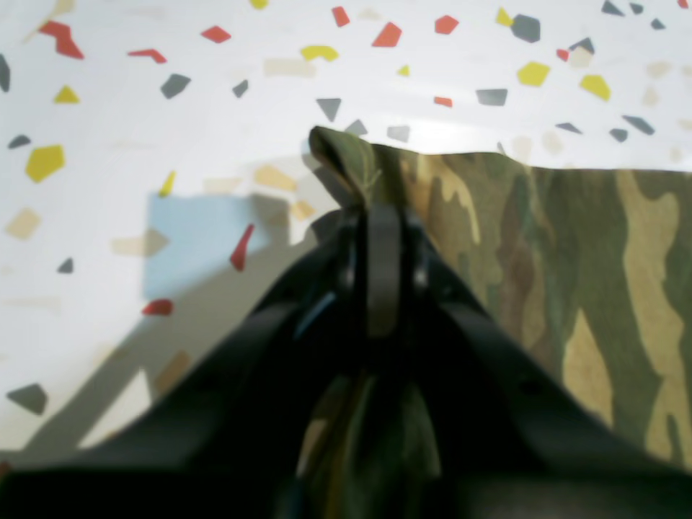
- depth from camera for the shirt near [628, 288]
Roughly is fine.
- Approximately 15cm
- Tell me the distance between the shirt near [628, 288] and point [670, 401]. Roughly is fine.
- Approximately 4cm
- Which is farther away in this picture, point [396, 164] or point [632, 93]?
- Point [632, 93]
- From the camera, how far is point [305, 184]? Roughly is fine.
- Approximately 16cm
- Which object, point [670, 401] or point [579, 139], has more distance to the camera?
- Point [579, 139]
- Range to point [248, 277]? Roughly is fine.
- Approximately 15cm
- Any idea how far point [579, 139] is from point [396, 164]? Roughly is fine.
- Approximately 10cm
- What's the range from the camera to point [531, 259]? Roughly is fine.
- Approximately 15cm
